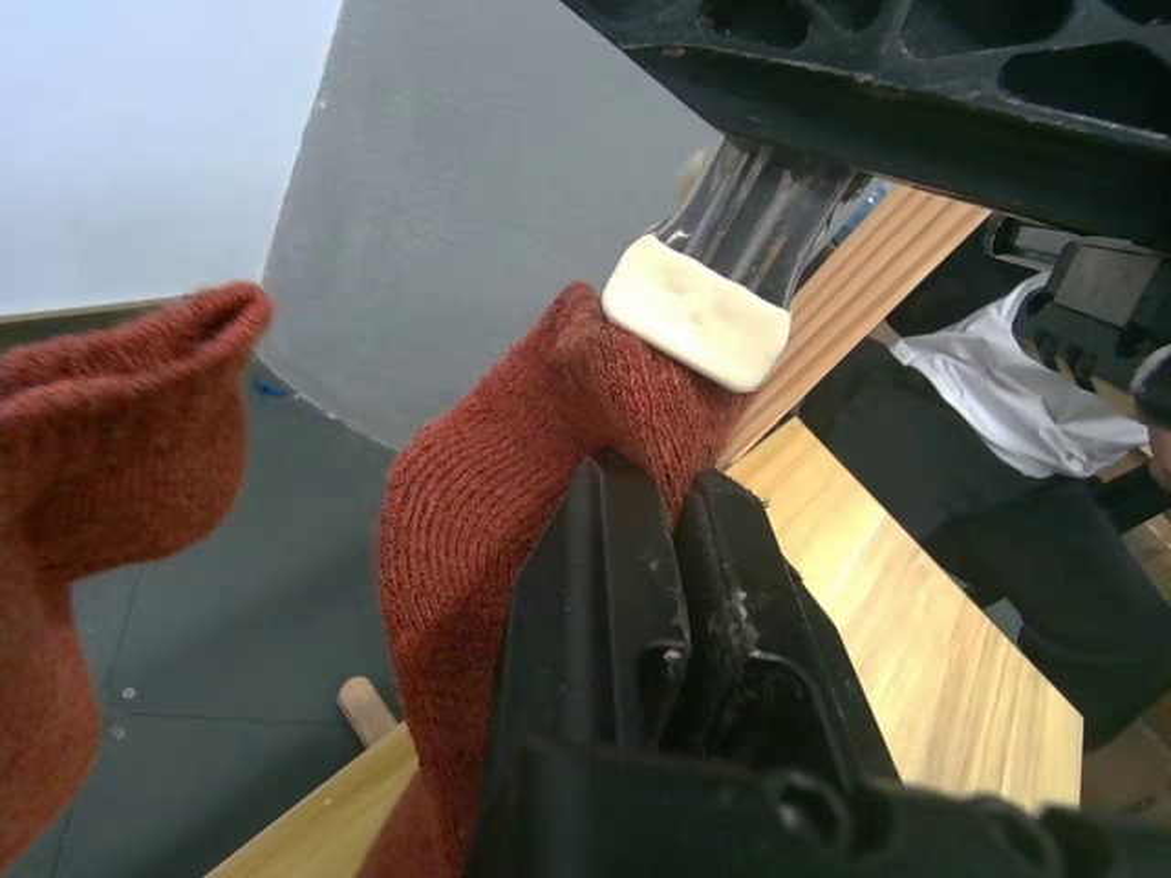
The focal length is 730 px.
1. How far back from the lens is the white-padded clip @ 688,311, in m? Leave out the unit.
0.087
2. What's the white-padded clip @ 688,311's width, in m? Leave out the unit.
0.011
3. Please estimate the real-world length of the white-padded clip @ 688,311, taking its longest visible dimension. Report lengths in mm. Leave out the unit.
22
